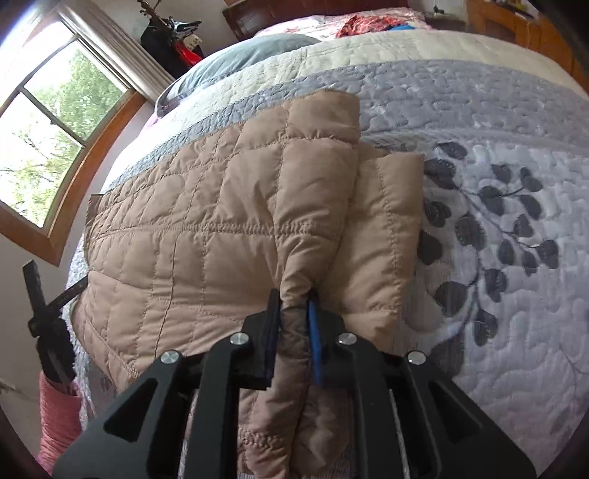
the point at (x=381, y=135) distance to camera: 0.157 m
the point at (x=225, y=288) camera depth: 0.130 m
the point at (x=399, y=210) depth from viewpoint: 0.110 m
